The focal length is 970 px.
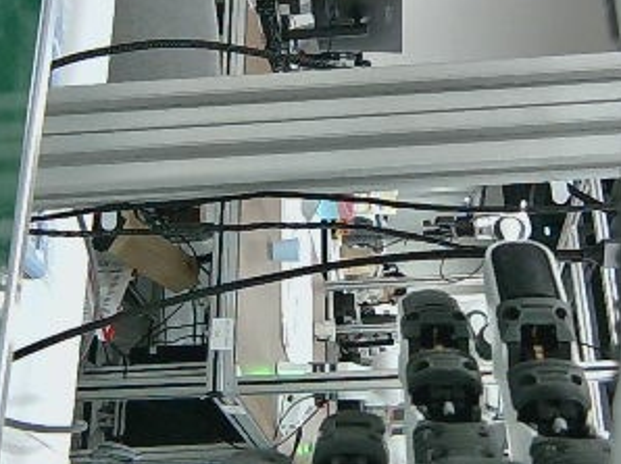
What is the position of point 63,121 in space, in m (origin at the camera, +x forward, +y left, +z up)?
(0.509, 0.129, 0.058)

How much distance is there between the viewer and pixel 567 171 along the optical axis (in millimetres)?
491

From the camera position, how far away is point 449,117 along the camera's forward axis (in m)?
0.484

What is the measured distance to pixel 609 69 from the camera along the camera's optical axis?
0.491 metres

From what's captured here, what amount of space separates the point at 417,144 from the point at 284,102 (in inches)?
2.86

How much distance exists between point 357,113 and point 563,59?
111 millimetres

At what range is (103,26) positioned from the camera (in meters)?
1.336

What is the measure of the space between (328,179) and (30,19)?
0.599ft

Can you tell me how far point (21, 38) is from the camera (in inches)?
13.47

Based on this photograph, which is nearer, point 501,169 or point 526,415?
point 526,415

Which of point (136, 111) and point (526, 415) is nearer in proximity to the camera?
point (526, 415)

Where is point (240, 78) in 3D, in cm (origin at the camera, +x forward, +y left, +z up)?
(50.7, 3.6, 8.1)

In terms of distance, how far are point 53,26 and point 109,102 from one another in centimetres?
13.0

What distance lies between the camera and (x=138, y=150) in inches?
19.57

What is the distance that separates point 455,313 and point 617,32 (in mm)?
167

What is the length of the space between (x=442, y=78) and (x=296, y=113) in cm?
7.7

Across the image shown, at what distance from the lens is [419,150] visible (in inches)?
18.99

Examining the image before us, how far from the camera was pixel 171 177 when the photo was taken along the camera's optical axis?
49.3cm

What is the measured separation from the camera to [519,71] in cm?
49.2

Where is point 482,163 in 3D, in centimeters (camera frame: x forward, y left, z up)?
(48.0, -8.6, 3.4)
